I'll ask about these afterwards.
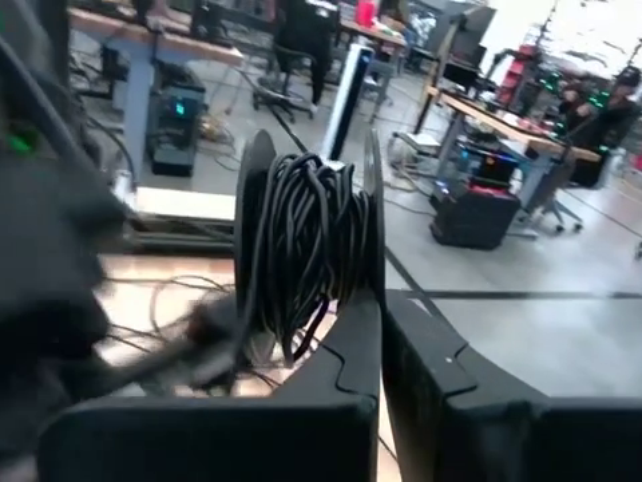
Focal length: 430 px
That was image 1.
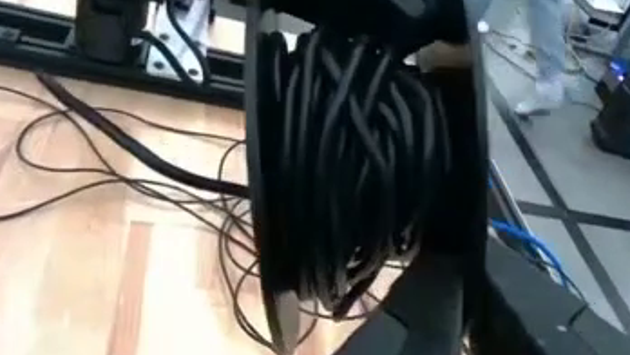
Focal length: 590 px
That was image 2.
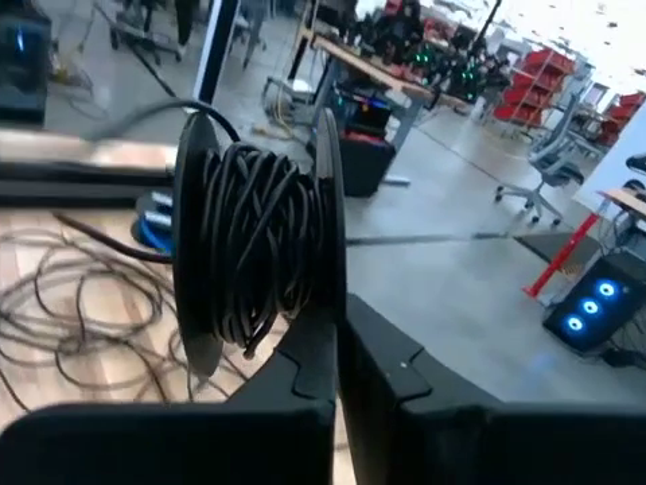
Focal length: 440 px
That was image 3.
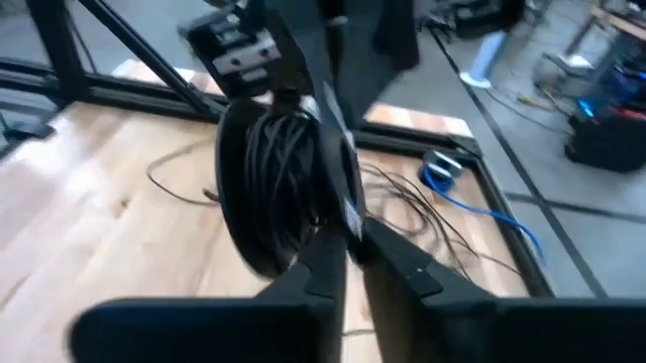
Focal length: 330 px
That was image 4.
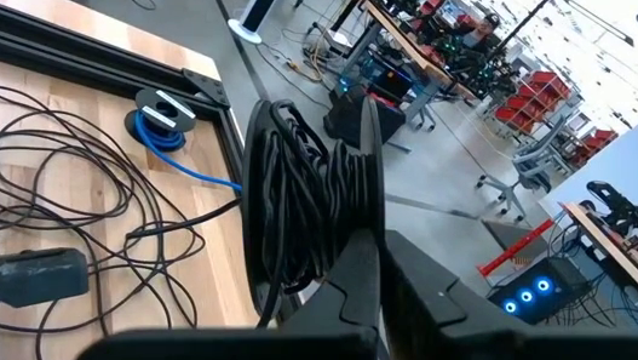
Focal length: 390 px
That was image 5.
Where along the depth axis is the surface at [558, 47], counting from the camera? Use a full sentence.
In this image, the depth of the surface at [558, 47] is roughly 14.8 feet.
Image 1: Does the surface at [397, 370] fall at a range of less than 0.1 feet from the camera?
no
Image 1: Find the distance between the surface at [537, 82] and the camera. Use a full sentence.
The distance between the lens and the surface at [537, 82] is 10.8 feet.
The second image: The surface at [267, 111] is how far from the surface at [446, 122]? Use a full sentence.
The segment joining the surface at [446, 122] and the surface at [267, 111] has a length of 0.1 feet.
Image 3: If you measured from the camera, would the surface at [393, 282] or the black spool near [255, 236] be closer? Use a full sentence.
Of the surface at [393, 282] and the black spool near [255, 236], nearest the camera position is the black spool near [255, 236].
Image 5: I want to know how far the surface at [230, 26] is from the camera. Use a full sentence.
As far as I can tell, the surface at [230, 26] is 10.0 feet from the camera.
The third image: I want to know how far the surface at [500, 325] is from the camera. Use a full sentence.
The z-distance from the camera to the surface at [500, 325] is 7.5 feet.
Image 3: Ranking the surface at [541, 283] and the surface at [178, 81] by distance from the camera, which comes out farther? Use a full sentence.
Checking the surface at [541, 283] against the surface at [178, 81], the farther from the camera turns out to be the surface at [178, 81].
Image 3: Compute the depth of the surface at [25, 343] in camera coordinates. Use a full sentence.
The camera is separated from the surface at [25, 343] by 1.0 feet.
